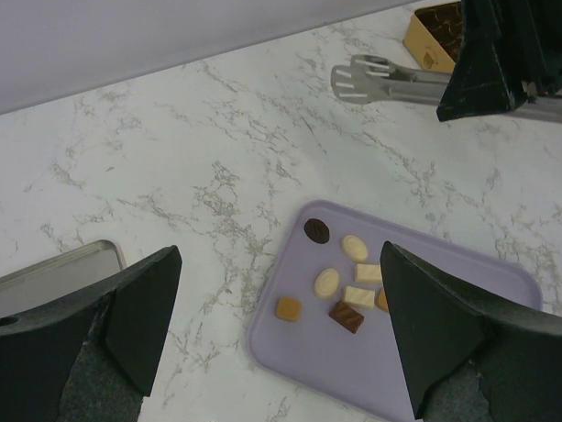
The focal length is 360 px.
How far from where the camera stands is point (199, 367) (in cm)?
38.7

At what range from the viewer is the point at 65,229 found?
463 mm

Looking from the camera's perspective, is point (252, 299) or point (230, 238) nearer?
point (252, 299)

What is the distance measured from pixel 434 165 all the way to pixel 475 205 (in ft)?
0.263

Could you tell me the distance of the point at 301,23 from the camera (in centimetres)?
67.6

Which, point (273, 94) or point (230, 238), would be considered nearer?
point (230, 238)

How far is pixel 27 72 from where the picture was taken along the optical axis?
1.788 feet

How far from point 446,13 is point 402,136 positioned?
26.0 centimetres

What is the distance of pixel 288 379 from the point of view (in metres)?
0.377

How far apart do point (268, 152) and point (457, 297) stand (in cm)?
45.6

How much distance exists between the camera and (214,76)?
602mm

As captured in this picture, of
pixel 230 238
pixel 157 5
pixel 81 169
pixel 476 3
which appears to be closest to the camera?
pixel 476 3

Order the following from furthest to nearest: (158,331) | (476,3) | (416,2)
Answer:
(416,2), (476,3), (158,331)

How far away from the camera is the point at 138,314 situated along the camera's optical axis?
10.7cm

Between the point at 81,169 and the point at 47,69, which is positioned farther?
the point at 47,69

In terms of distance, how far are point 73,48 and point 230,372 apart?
0.524 meters

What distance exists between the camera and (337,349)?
394 mm

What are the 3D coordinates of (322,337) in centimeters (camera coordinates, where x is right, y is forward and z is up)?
(4.6, 40.1, -14.1)

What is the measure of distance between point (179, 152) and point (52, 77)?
0.254 meters

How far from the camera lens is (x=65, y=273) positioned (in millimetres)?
433

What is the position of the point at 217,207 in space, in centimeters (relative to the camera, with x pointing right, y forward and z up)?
(-8.4, 48.2, 0.4)

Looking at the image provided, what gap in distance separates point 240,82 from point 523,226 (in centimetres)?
47.4

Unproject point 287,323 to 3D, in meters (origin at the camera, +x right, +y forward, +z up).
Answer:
(0.007, 0.407, -0.127)
